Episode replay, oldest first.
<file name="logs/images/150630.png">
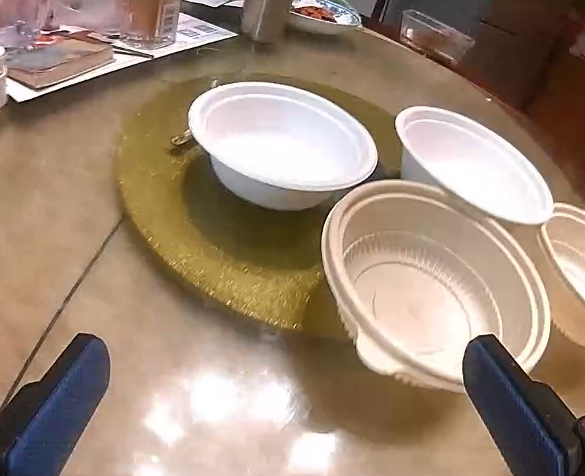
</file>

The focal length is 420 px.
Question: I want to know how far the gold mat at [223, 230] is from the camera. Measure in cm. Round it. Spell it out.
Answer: twenty-seven centimetres

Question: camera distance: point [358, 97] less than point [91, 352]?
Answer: no

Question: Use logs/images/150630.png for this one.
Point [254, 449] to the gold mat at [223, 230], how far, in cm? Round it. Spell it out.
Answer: fourteen centimetres

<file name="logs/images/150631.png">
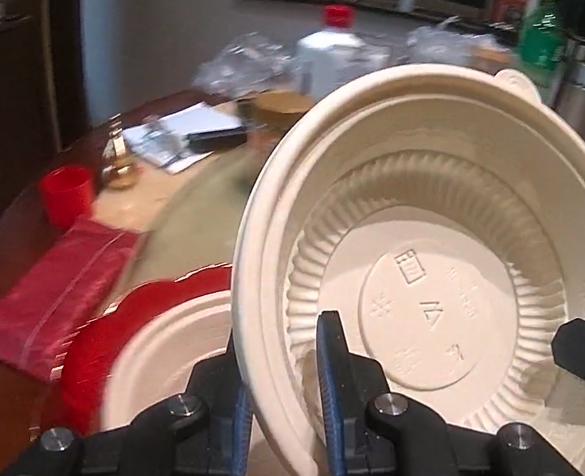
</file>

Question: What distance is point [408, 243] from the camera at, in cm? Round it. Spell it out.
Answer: fourteen centimetres

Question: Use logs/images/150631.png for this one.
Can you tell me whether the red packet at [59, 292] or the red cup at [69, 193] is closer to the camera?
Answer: the red packet

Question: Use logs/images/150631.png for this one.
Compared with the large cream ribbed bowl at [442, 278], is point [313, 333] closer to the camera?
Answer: yes

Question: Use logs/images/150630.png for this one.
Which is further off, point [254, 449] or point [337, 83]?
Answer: point [337, 83]

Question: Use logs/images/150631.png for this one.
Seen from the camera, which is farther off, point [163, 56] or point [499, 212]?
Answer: point [163, 56]

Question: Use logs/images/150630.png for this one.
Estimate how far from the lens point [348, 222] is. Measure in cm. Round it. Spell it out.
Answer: twenty-three centimetres

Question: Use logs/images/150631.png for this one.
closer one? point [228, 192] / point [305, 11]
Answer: point [228, 192]

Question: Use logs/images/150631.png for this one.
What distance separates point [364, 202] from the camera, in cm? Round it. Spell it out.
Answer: fourteen centimetres

